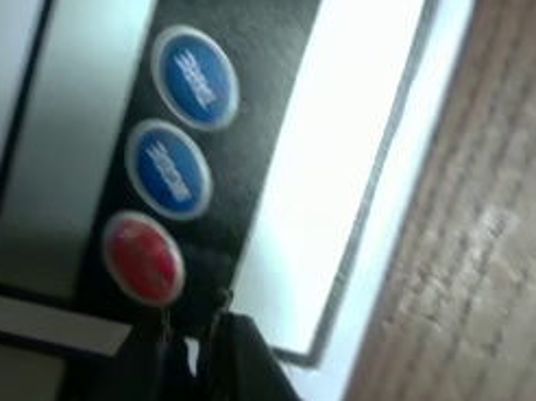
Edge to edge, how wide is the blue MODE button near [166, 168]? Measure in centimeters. 1.2 cm
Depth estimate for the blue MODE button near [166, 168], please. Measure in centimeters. 10.7 cm
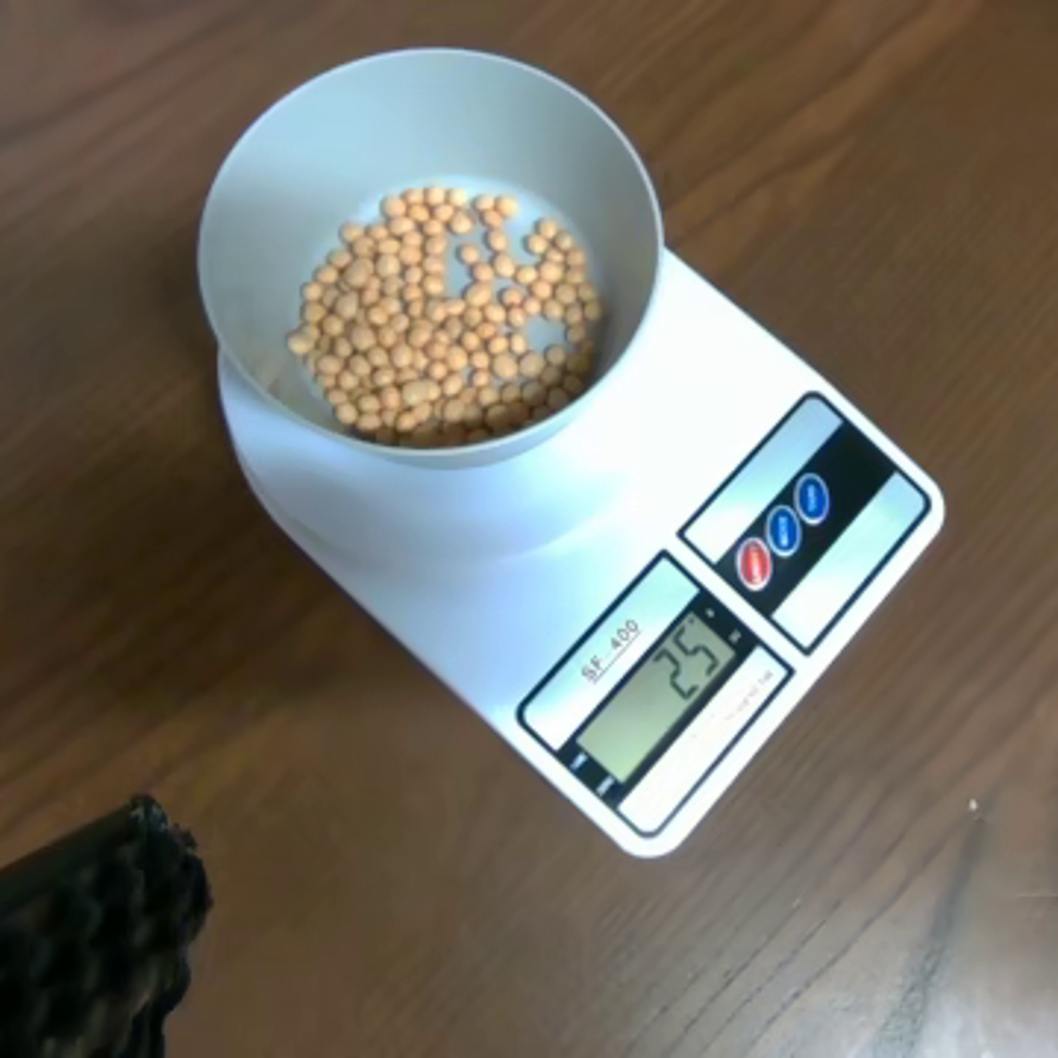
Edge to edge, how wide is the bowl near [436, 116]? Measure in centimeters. 11.7 cm
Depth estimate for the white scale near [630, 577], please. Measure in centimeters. 29.1 cm
